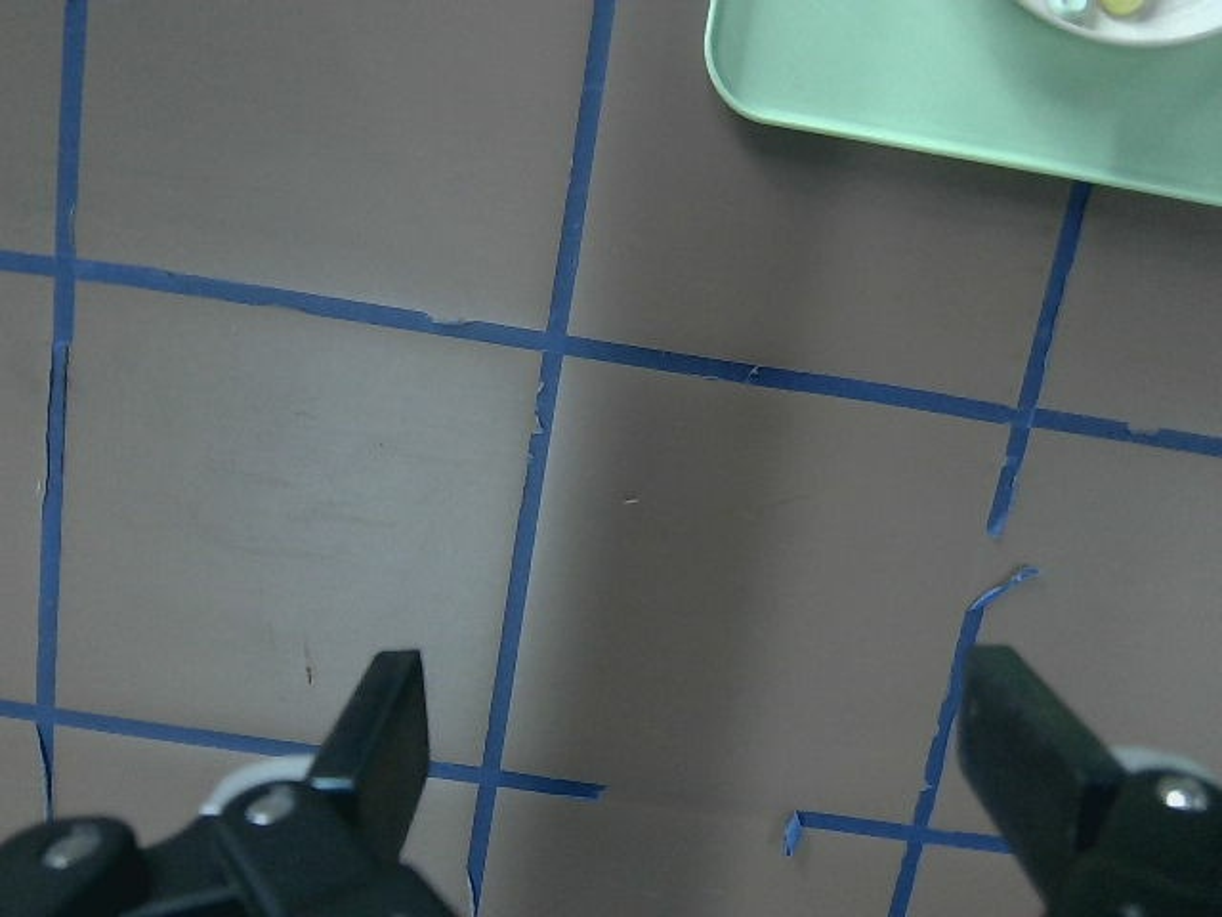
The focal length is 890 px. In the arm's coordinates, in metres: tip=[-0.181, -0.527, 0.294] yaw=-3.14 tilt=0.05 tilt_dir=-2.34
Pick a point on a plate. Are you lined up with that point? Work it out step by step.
Plate: pixel (1156, 33)
Going straight down, the gripper lands at: (641, 437)
Gap right in the image ≈ 0.230 m
Gap up in the image ≈ 0.181 m
Image right, in the arm's axes = (cos(yaw), sin(yaw)) = (cos(-3.14), sin(-3.14)) = (-1.000, -0.002)
Image up, in the arm's axes = (-sin(yaw), cos(yaw)) = (0.002, -1.000)
Move = gap right * image right + gap up * image up = 0.230 * (-1.000, -0.002) + 0.181 * (0.002, -1.000) = (-0.230, -0.181) m
New position = tip + move = (-0.181, -0.527) + (-0.230, -0.181) = (-0.411, -0.708) m
Distance to move = sqrt((-0.230)^2 + (-0.181)^2) = 0.293 m
Lined up (within 0.02 m)? 0.293 >= 0.02, so no
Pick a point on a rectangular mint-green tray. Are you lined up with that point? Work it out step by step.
Rectangular mint-green tray: pixel (978, 81)
Going straight down, the gripper lands at: (641, 437)
Gap right in the image ≈ 0.157 m
Gap up in the image ≈ 0.165 m
Image right, in the arm's axes = (cos(yaw), sin(yaw)) = (cos(-3.14), sin(-3.14)) = (-1.000, -0.002)
Image up, in the arm's axes = (-sin(yaw), cos(yaw)) = (0.002, -1.000)
Move = gap right * image right + gap up * image up = 0.157 * (-1.000, -0.002) + 0.165 * (0.002, -1.000) = (-0.157, -0.165) m
New position = tip + move = (-0.181, -0.527) + (-0.157, -0.165) = (-0.338, -0.692) m
Distance to move = sqrt((-0.157)^2 + (-0.165)^2) = 0.228 m
Lined up (within 0.02 m)? 0.228 >= 0.02, so no
